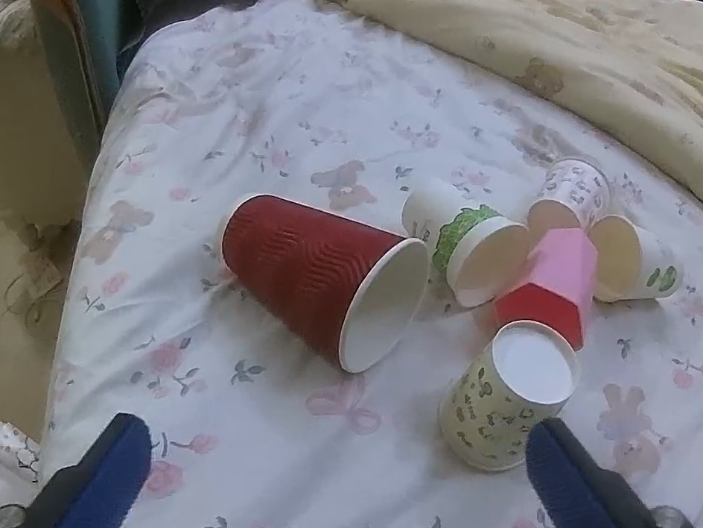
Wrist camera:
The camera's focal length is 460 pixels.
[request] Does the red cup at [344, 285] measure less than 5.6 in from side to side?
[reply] yes
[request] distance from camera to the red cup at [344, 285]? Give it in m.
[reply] approximately 0.241 m
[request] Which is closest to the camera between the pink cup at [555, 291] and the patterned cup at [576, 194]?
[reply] the pink cup
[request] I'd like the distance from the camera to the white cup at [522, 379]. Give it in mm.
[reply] approximately 217 mm
